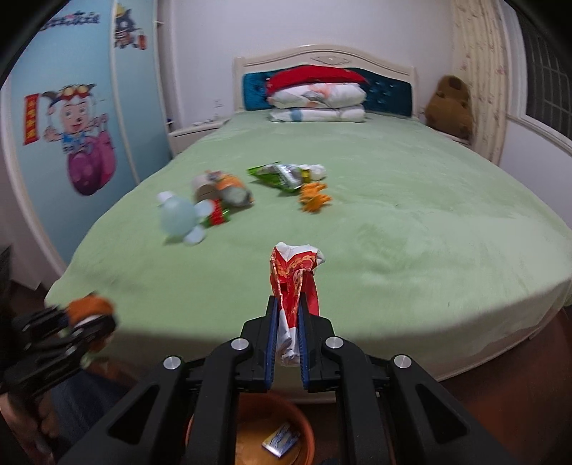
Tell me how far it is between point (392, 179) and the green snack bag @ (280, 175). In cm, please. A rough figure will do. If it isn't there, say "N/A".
Close to 27 cm.
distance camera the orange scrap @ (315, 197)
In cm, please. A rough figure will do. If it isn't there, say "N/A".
It's about 35 cm away.
